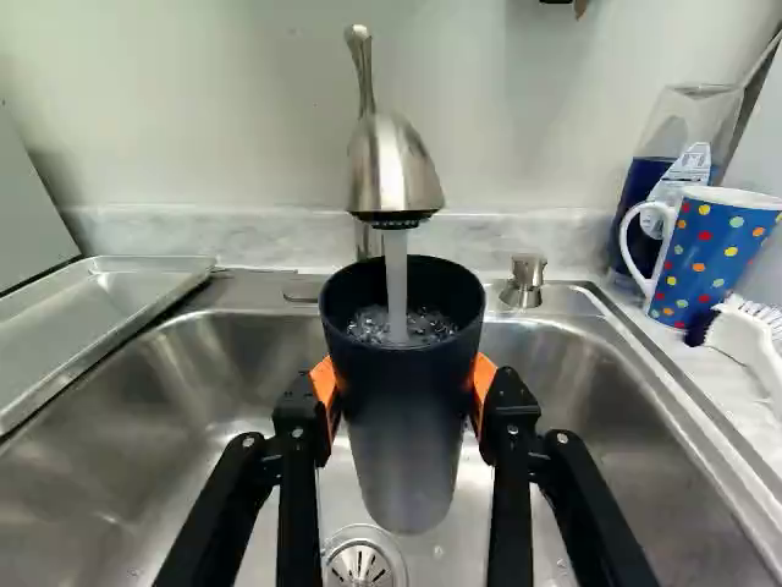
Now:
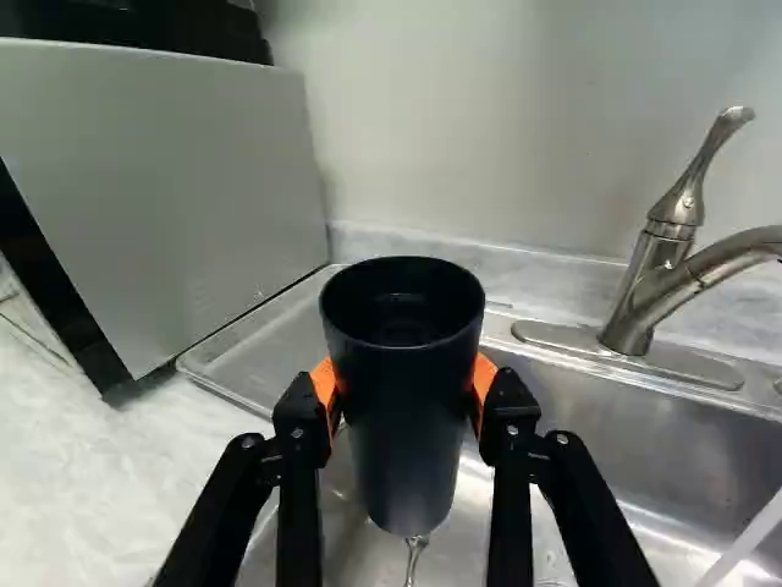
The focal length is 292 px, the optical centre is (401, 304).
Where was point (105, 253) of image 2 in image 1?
out of view
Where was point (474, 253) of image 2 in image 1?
[243, 221]
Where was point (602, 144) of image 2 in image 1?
[322, 93]
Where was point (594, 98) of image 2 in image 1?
[298, 45]
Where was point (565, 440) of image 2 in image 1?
on the gripper
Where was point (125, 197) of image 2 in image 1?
out of view
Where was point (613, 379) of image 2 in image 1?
hidden
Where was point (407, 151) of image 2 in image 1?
[134, 113]
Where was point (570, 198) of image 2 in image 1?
[314, 152]
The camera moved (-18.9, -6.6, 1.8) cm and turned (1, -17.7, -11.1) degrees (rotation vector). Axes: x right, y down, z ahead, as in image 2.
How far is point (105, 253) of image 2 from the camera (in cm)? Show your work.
Match in image 1: out of view, so can't triangulate
Depth ≈ 26.1 cm
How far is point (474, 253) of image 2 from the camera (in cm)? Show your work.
Match in image 1: (243, 221)
Lens distortion: small
With the camera's turn undone = (243, 221) rotated by (-1, 17.7, 11.1) degrees = (362, 217)
Shift in x = 362 − 474 = -112 px
Pixels from centre = 362 − 401 = -39 px
Depth = (focal length × move right − pixels from centre × move ahead) ÷ shift = (292 × (-18.9) − (-39) × 1.8) ÷ (-112) = (-5518.8 − (-70.2)) ÷ (-112) = -5448.6 ÷ (-112) = 48.6 cm
